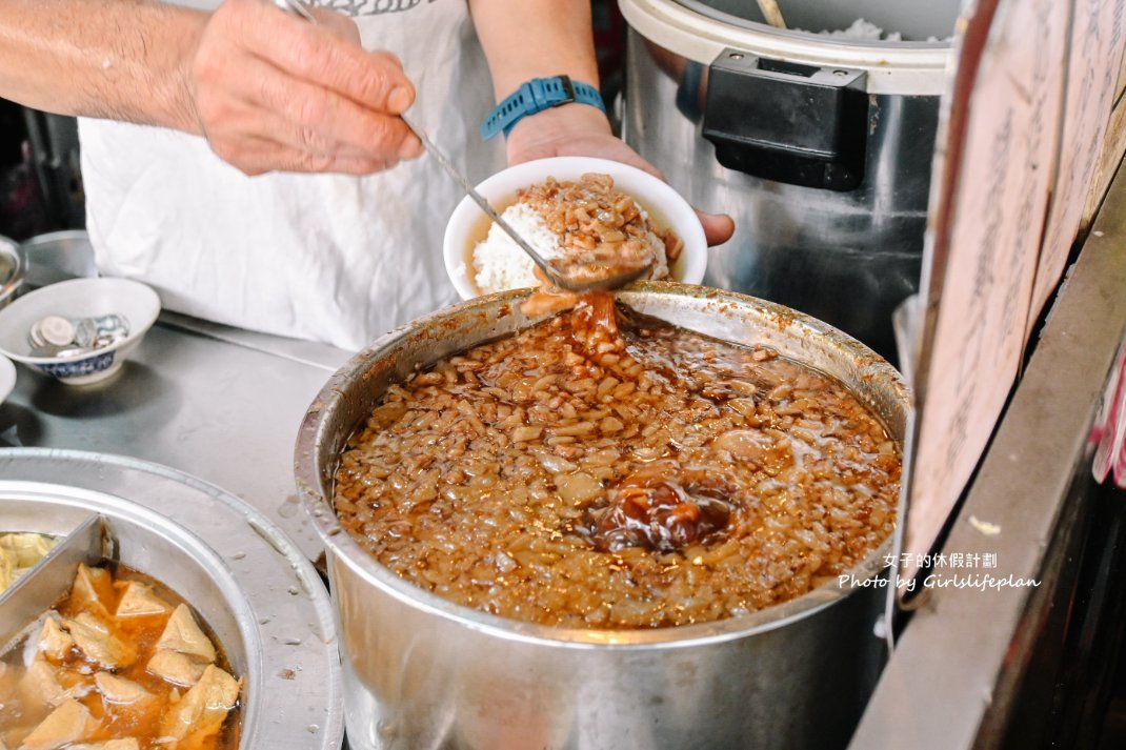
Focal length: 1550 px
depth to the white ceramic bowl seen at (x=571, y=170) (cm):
74
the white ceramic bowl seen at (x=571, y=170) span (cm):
11
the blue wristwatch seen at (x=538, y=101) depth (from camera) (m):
0.80
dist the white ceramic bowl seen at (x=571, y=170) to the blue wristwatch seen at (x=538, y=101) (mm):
77
